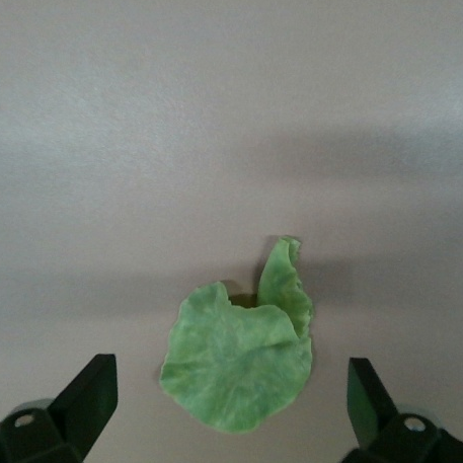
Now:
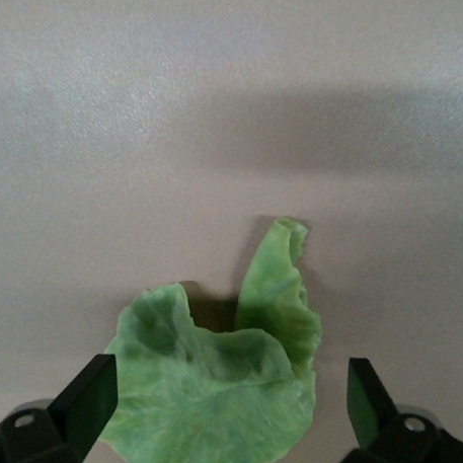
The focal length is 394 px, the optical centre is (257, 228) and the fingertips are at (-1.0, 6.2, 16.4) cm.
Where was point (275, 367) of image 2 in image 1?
[284, 331]
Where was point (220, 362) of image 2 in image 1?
[248, 331]
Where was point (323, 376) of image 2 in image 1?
[316, 340]
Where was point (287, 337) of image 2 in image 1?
[291, 312]
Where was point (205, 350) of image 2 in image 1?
[238, 323]
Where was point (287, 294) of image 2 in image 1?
[289, 283]
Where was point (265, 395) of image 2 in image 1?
[278, 355]
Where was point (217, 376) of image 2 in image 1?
[246, 342]
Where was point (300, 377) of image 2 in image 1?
[301, 341]
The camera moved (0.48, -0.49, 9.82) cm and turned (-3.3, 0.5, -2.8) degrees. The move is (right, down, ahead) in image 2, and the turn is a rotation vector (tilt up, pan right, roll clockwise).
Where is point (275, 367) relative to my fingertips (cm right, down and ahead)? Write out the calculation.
Same point in image 1: (284, 331)
Lens distortion: small
With the camera's turn undone = (284, 331) rotated by (3.3, -0.5, 2.8) degrees = (276, 308)
Shift in y = 308 - 367 = -59 px
Pixels from centre = 308 - 228 = 80 px
Depth = (focal length * move down - pixels from centre * move ahead) / shift = (394 * (-0.49) - 80 * 9.82) / (-59) = (-193.06 - 785.6) / (-59) = -978.66 / (-59) = 16.6 cm
Right of the camera = (x - centre x) * depth / focal length = (275 - 257) * 16.6 / 394 = 0.8 cm
Down from the camera = (y - centre y) * depth / focal length = (367 - 228) * 16.6 / 394 = 5.9 cm
From the fingertips = (right, down, depth) - fingertips = (0.8, 5.9, 16.6) - (-1.0, 6.2, 16.4) = (1.8, -0.3, 0.2) cm
If I closed now, would that point be between the fingertips? yes
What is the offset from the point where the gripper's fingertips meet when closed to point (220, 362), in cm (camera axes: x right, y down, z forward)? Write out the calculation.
Same point in image 1: (248, 331)
Lens distortion: small
With the camera's turn undone = (248, 331) rotated by (3.3, -0.5, 2.8) degrees = (240, 306)
Shift in y = 306 - 362 = -56 px
Pixels from centre = 306 - 228 = 78 px
Depth = (focal length * move down - pixels from centre * move ahead) / shift = (394 * (-0.49) - 78 * 9.82) / (-56) = (-193.06 - 765.96) / (-56) = -959.02 / (-56) = 17.1 cm
Right of the camera = (x - centre x) * depth / focal length = (220 - 257) * 17.1 / 394 = -1.6 cm
Down from the camera = (y - centre y) * depth / focal length = (362 - 228) * 17.1 / 394 = 5.8 cm
From the fingertips = (right, down, depth) - fingertips = (-1.6, 5.8, 17.1) - (-1.0, 6.2, 16.4) = (-0.6, -0.4, 0.7) cm
If I closed now, would that point be between the fingertips? maybe
